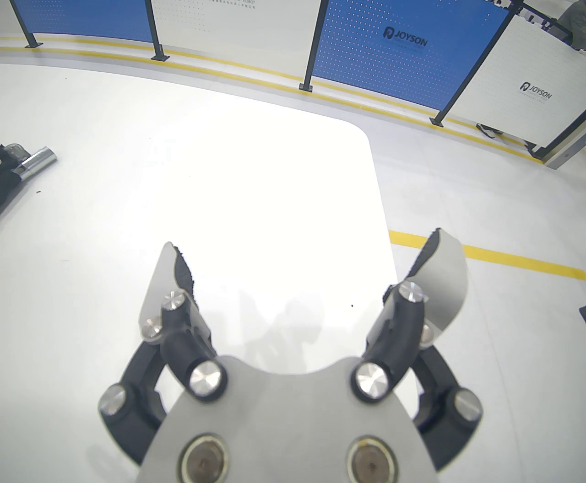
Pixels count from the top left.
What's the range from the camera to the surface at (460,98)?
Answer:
207 cm
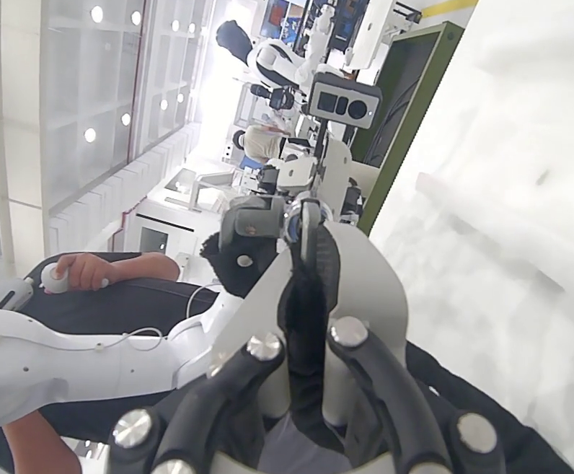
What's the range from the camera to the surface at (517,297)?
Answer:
25 cm
